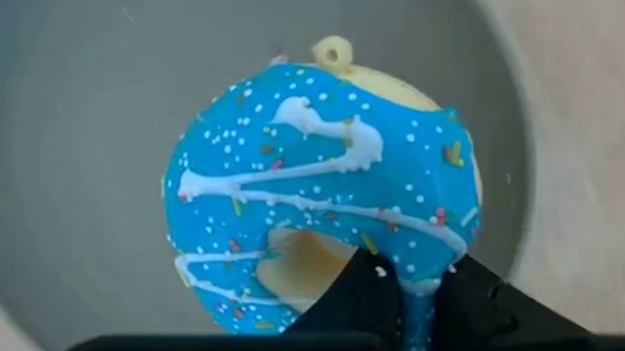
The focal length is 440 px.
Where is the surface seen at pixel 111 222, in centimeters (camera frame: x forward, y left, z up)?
(17.9, 7.7, -1.8)

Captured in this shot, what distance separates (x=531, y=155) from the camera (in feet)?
0.477

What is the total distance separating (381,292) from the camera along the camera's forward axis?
0.071 meters

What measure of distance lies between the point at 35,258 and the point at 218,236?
0.395 feet

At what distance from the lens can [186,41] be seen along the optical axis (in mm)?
155

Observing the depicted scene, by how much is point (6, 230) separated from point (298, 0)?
142mm

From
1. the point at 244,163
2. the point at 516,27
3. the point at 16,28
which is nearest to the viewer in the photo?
the point at 244,163

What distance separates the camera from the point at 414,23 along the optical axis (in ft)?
0.467

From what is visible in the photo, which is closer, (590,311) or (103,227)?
(590,311)

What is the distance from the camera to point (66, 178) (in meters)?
0.176

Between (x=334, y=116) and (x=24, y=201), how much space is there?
0.501 feet

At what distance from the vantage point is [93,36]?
16.3 cm

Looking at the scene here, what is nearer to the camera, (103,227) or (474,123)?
(474,123)

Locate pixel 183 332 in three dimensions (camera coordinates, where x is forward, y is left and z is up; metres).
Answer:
(0.187, 0.052, -0.065)

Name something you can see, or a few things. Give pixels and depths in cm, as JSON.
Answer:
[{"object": "larger blue donut", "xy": [319, 195], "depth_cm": 8.6}]

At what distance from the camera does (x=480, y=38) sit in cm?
13.9

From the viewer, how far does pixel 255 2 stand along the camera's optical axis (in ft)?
0.486

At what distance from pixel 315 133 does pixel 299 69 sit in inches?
0.56
